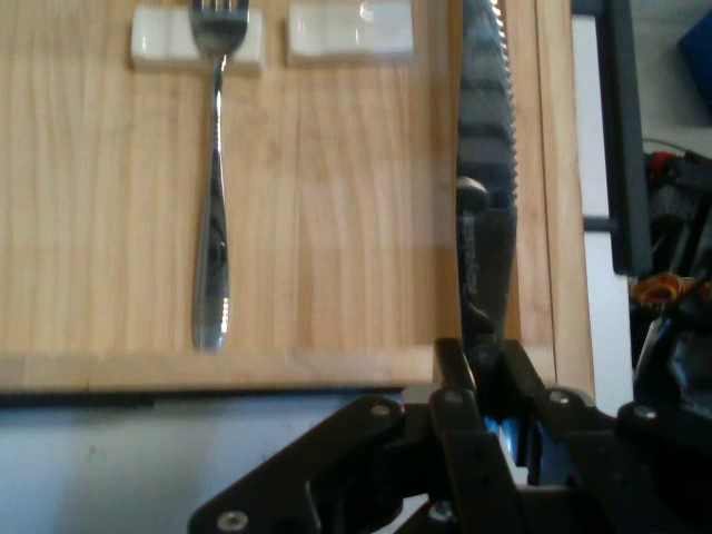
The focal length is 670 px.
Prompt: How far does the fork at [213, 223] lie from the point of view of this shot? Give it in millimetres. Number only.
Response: 385

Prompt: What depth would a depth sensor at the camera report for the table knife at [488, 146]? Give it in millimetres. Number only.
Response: 170

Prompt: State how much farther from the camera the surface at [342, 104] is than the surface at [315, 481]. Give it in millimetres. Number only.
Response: 291

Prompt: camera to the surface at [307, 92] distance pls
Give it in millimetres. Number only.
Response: 404

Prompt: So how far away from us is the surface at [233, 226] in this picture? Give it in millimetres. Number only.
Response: 388

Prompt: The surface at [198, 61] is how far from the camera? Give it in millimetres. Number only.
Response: 386

